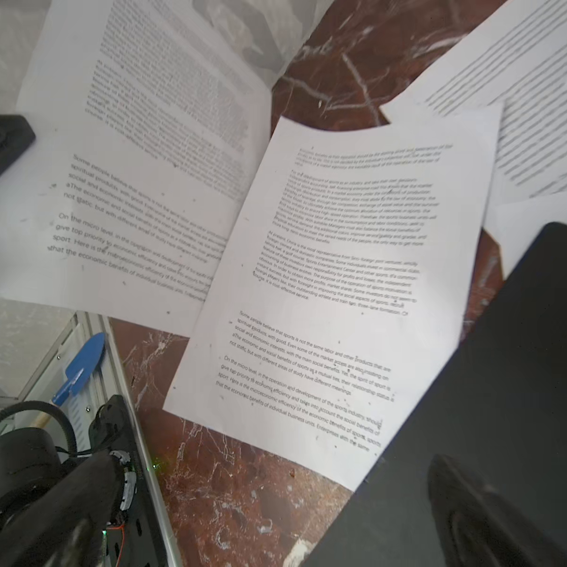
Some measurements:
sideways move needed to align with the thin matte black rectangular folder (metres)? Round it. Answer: right: 0.17 m
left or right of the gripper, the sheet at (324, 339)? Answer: right
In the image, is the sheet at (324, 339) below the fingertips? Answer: no
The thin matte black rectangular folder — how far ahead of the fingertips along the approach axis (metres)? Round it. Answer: 0.06 m
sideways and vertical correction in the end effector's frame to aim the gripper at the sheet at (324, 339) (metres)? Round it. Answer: right: 0.05 m, down: 0.08 m
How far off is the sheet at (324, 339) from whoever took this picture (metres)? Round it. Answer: 0.28 m
